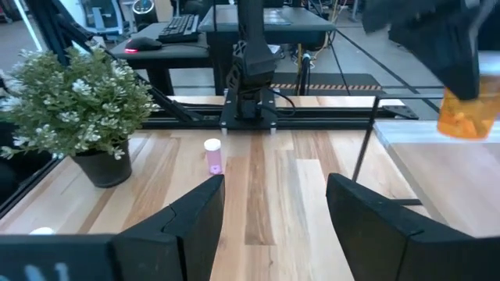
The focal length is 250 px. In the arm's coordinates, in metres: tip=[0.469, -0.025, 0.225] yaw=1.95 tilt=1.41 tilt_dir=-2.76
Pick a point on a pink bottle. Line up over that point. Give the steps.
Pink bottle: pixel (212, 144)
Spot straight below the gripper: below the picture
Offset right in the picture ≈ -0.081 m
Offset up in the picture ≈ 0.281 m
Picture right, in the arm's axes = (cos(yaw), sin(yaw)) = (cos(1.95), sin(1.95)) = (-0.370, 0.929)
Picture up, in the arm's axes = (-sin(yaw), cos(yaw)) = (-0.929, -0.370)
Move = offset right × picture right + offset up × picture up = -0.081 × (-0.370, 0.929) + 0.281 × (-0.929, -0.370) = (-0.231, -0.179) m
Target = tip + move = (0.469, -0.025) + (-0.231, -0.179) = (0.238, -0.204) m
Length of the move = √((-0.231)² + (-0.179)²) = 0.292 m
Lined up before moving (within 0.02 m)? 0.292 ≥ 0.02, so no
